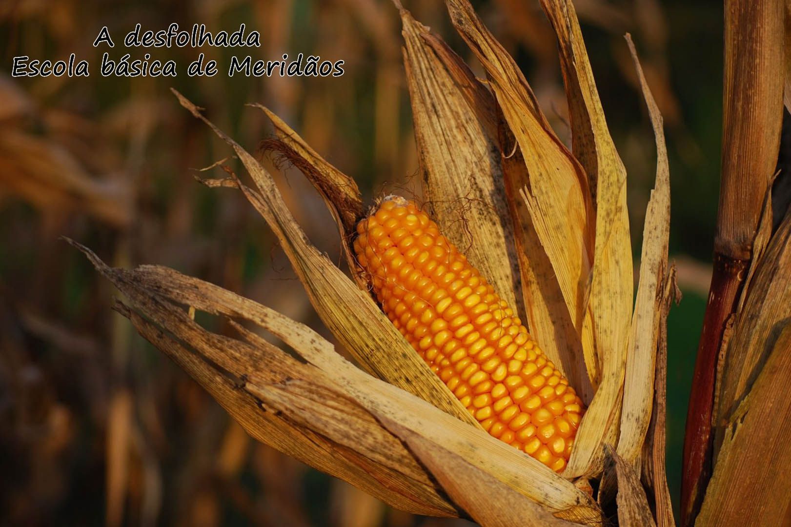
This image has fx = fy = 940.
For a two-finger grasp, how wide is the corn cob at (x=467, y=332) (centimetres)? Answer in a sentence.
For the corn cob at (x=467, y=332), the width is 4.4 cm.
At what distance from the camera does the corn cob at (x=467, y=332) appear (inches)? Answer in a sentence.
Seen from the camera, the corn cob at (x=467, y=332) lies at a depth of 16.8 in.
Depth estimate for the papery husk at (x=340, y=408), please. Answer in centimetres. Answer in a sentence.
The z-distance from the camera to the papery husk at (x=340, y=408) is 39.7 cm.
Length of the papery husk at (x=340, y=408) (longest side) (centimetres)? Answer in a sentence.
Lengthwise, the papery husk at (x=340, y=408) comes in at around 24.9 cm.
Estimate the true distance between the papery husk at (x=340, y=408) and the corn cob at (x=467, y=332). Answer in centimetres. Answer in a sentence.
distance from the papery husk at (x=340, y=408) to the corn cob at (x=467, y=332) is roughly 7.0 cm
